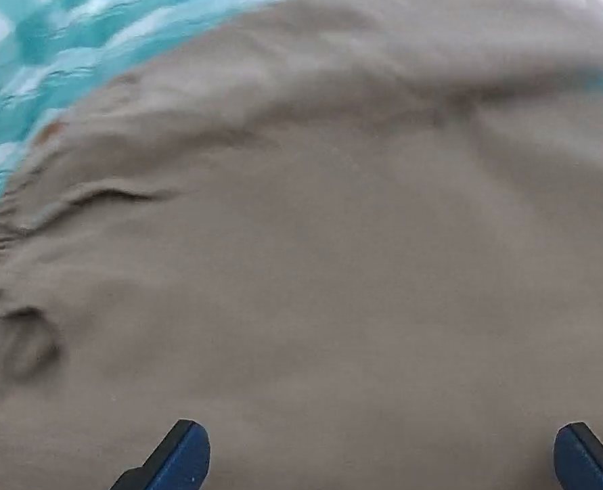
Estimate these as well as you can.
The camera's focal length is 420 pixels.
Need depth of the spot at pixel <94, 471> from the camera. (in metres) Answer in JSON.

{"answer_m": 0.115}

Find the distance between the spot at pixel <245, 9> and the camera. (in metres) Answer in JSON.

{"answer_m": 0.376}

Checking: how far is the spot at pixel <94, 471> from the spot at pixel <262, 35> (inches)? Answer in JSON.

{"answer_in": 12.6}

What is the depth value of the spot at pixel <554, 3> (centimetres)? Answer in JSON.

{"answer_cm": 26.7}

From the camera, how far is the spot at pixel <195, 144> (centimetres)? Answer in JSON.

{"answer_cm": 22.4}

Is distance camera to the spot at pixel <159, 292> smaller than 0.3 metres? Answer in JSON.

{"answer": true}

